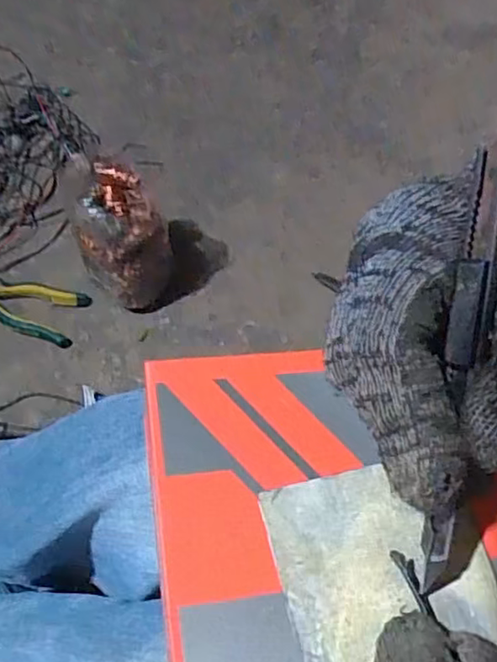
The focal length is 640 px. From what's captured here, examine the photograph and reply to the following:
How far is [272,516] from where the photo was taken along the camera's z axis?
8.42 inches

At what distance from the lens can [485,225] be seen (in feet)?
0.626

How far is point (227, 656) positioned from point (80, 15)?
1050 mm

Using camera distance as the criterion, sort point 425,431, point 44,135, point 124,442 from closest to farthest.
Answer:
1. point 425,431
2. point 124,442
3. point 44,135

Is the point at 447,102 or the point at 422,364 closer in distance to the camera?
the point at 422,364

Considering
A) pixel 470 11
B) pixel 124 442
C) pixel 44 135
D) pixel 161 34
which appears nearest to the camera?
pixel 124 442

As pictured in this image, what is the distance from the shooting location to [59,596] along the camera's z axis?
454mm

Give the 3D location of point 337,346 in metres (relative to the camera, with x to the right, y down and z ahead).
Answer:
(0.029, 0.005, 0.208)

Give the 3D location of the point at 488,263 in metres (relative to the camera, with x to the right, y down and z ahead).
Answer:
(0.069, -0.019, 0.184)

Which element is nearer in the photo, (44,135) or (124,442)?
(124,442)

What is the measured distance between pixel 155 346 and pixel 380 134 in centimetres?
48.6

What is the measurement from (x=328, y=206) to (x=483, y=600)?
72.5 cm

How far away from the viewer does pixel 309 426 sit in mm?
233

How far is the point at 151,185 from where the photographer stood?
0.881 metres

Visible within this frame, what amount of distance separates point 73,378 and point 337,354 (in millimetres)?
603

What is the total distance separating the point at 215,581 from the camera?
0.660 ft

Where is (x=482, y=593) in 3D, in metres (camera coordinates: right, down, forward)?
(0.080, 0.089, 0.213)

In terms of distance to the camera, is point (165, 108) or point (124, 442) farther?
point (165, 108)

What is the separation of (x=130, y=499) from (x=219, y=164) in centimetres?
67.5

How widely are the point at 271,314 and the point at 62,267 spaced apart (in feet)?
0.943

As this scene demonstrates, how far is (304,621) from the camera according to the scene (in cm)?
20.0

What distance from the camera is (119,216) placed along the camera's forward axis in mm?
712

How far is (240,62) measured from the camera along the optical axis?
101.4 cm
